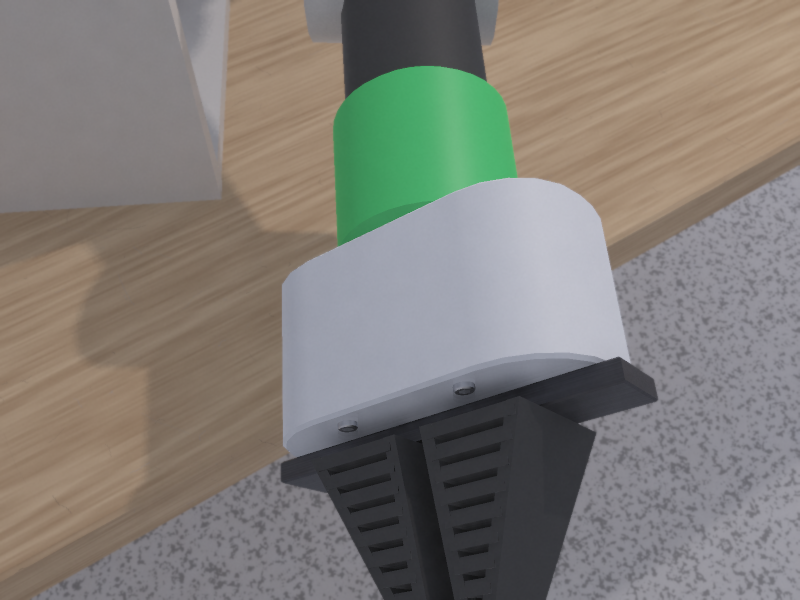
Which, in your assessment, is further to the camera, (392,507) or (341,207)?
(341,207)

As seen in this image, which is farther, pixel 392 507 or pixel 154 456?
pixel 154 456

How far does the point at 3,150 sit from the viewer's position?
0.366 metres

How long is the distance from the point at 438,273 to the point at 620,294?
3.917 feet

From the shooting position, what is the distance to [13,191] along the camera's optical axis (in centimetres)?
38.7

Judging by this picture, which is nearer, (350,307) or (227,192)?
(350,307)

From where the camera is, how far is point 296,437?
21.2 centimetres

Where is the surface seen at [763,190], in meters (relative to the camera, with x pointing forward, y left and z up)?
(1.461, -0.630, 0.190)

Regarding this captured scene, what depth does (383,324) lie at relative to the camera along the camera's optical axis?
0.199m

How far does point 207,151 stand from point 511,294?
9.13 inches

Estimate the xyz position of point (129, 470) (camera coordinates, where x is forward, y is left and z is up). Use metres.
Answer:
(0.326, 0.104, -0.066)

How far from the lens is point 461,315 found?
18.6 centimetres

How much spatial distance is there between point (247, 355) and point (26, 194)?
0.135 m

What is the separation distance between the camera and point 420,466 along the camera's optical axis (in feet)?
0.656

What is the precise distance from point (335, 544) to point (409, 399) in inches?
38.26

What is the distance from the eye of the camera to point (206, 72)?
0.437 meters

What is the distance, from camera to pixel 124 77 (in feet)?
1.111

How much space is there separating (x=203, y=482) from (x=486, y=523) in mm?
183

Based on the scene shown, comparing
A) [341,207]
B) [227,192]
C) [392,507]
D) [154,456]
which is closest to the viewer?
[392,507]

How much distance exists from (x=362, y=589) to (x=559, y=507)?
948mm

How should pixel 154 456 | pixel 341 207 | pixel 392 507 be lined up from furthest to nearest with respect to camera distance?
pixel 154 456 > pixel 341 207 > pixel 392 507

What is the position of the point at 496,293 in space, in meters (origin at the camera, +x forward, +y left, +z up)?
(0.183, -0.021, 0.001)

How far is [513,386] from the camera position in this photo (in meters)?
0.190
